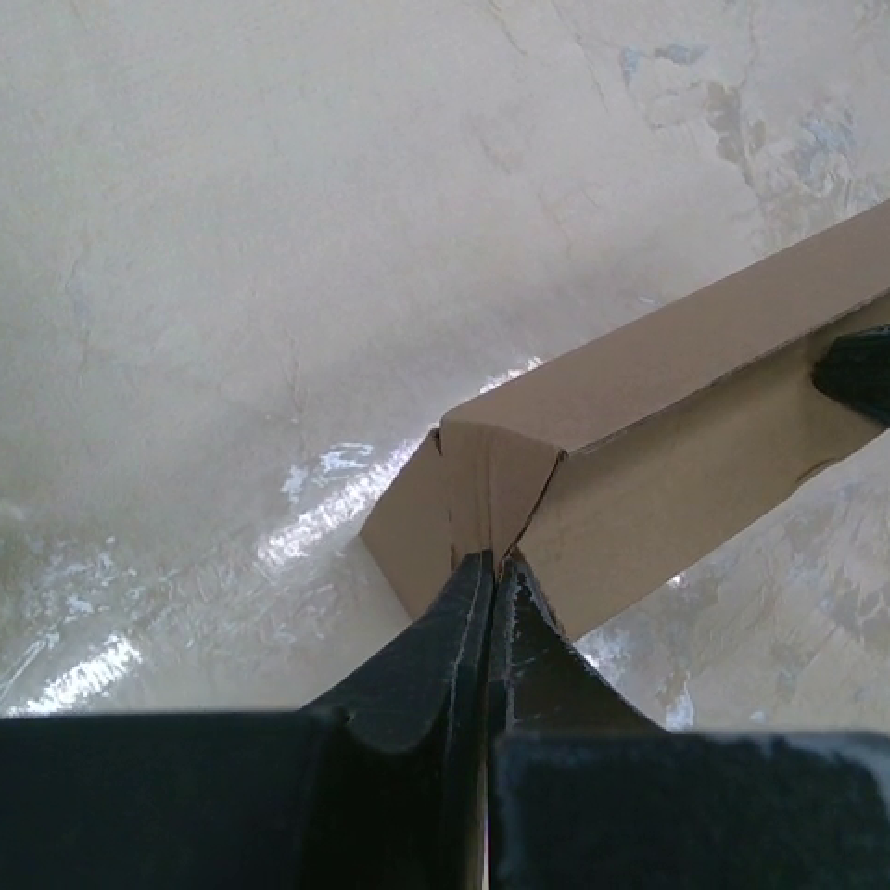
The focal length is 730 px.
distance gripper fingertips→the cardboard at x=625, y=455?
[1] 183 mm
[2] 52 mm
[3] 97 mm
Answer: 2
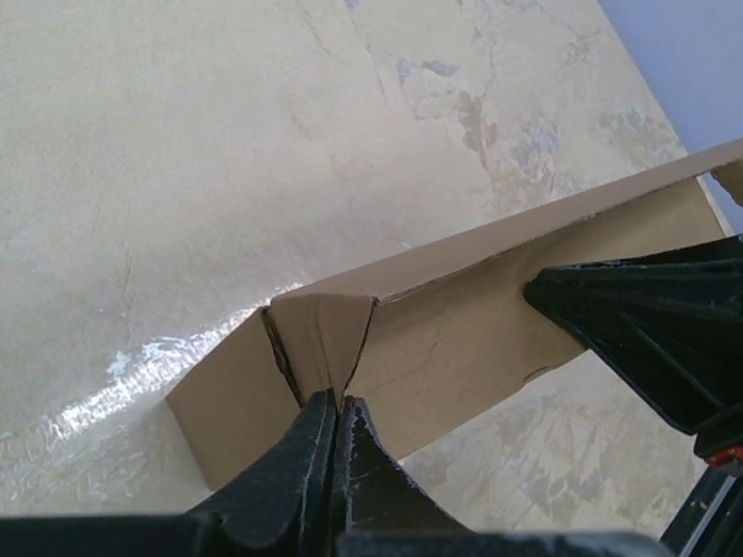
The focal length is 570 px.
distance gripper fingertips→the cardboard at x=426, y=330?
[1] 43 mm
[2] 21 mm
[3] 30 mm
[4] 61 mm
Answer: 4
